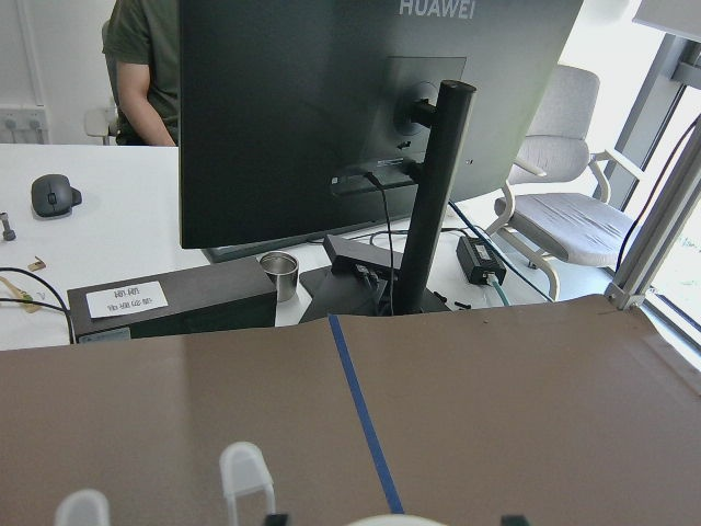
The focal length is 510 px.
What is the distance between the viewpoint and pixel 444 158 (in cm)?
55.6

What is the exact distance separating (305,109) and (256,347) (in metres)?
0.245

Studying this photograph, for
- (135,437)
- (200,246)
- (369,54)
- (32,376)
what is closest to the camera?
(135,437)

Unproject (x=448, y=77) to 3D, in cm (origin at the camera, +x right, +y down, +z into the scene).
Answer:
(11.2, -21.4, 58.9)

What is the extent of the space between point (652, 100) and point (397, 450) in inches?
84.60

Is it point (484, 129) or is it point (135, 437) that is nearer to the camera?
point (135, 437)

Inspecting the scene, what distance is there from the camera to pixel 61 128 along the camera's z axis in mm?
2096

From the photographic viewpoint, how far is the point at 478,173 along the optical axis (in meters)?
0.751

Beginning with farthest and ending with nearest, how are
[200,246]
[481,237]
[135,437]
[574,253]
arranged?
[574,253] → [481,237] → [200,246] → [135,437]

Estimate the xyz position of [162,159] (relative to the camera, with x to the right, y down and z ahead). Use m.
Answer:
(-0.380, -0.205, 1.018)

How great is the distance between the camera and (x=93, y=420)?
406 millimetres

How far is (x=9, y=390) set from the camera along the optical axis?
0.416 metres

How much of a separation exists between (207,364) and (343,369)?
12.7cm

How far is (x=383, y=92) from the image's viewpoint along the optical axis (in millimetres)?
554

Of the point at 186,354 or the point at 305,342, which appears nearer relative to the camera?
the point at 186,354

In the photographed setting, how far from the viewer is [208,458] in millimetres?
394

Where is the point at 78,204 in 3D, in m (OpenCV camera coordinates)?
(-0.455, -0.095, 0.842)

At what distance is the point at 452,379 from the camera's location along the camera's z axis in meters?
0.499

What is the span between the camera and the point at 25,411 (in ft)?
1.323

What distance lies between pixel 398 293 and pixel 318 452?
28.3cm

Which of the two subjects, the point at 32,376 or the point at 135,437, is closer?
the point at 135,437

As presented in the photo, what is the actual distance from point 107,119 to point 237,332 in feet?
4.028

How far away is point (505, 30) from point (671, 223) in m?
0.290
